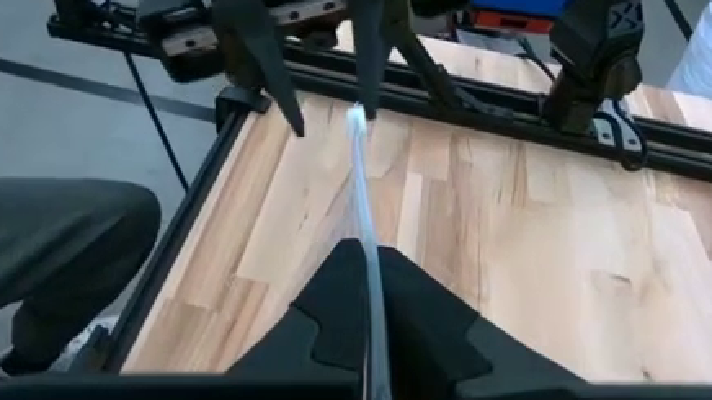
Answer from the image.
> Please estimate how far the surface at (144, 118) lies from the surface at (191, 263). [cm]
Close to 148.4 centimeters.
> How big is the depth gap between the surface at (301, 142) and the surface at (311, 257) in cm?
9.6 centimeters more distance.
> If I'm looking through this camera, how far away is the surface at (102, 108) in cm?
176.6 centimeters or so.
